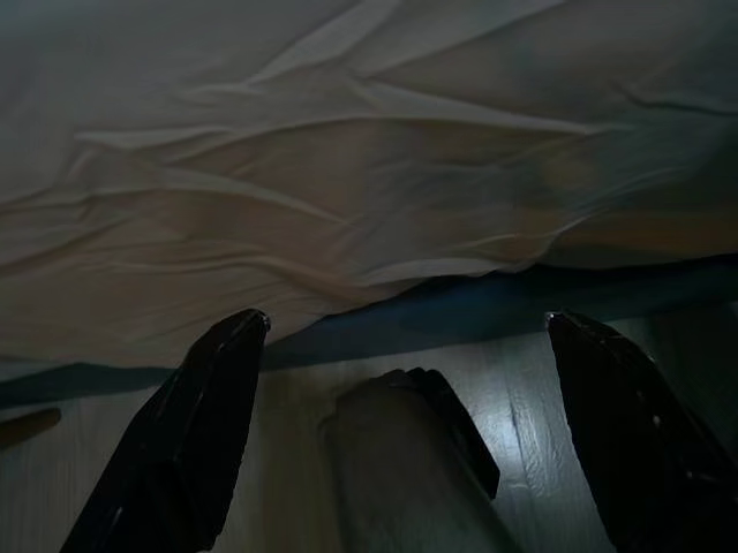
more distant: the surface at (466, 360) or the hanging cream sheet at (345, 173): surface at (466, 360)
nearer item, the surface at (468, 369) vs the surface at (5, 48): surface at (5, 48)
nearer the camera, the surface at (376, 520) or the surface at (370, 97): surface at (370, 97)
closer one (the surface at (81, 519), the surface at (590, 136)): surface at (81, 519)
distance between the hanging cream sheet at (345, 173) and the surface at (370, 97) (cm): 3.4
measured distance the surface at (5, 48) to the surface at (466, 360) (cm): 50.4
